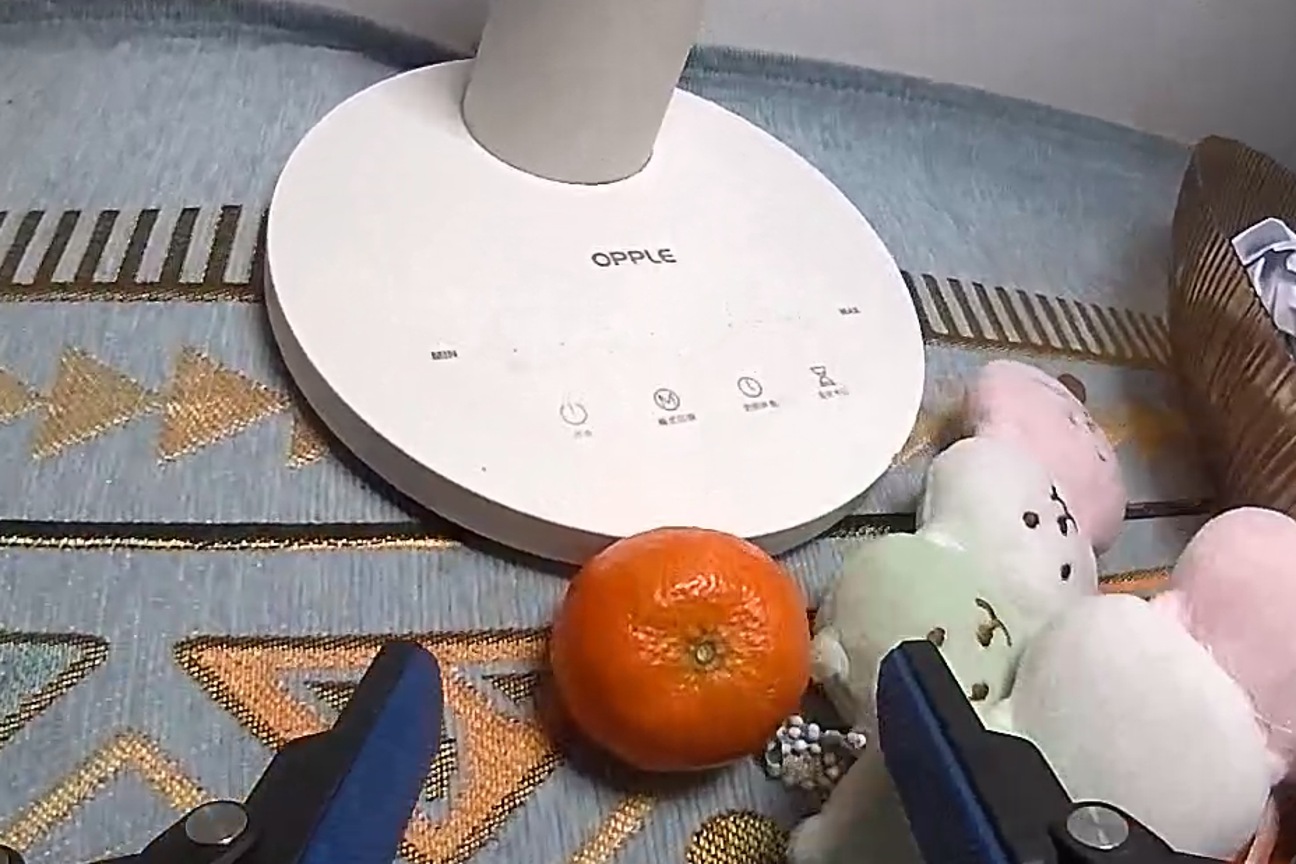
Fingers open to 3.3 inches. Is the large orange at (676, 645) too wide for them? Reply YES or NO. Answer: NO.
Taking the large orange at (676, 645) as the fixed target, in which direction, right or left, must the ribbed brown bowl at (1274, 443) travel within the frame? Answer: left
compared to the ribbed brown bowl at (1274, 443), is the large orange at (676, 645) closer to or farther from the camera? Answer: closer
So in this shot, is the white desk lamp right or left of the ribbed brown bowl at (1274, 443)? Answer: left
In terms of distance from the camera, is the white desk lamp closer or farther than the large orange at (676, 645)? Answer: farther
is the white desk lamp down or up from the ribbed brown bowl at (1274, 443) in the frame Answer: up
In the displayed image, does the large orange at (676, 645) lie down or up relative to the white desk lamp? Answer: down
